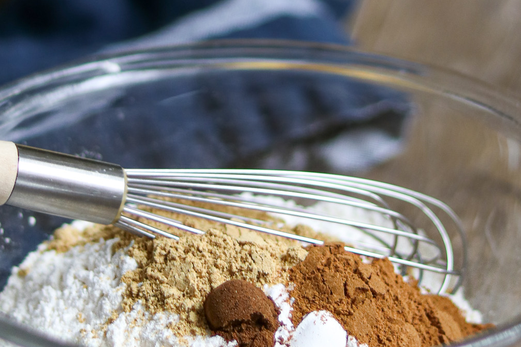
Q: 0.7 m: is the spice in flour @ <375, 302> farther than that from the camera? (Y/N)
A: N.
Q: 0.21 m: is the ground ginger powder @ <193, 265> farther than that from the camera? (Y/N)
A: Y.
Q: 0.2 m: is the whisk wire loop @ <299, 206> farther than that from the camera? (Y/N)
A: Y.
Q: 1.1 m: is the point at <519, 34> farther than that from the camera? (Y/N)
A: N.
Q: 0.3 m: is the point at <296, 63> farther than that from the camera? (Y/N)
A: Y.
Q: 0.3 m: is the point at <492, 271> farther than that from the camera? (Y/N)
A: Y.
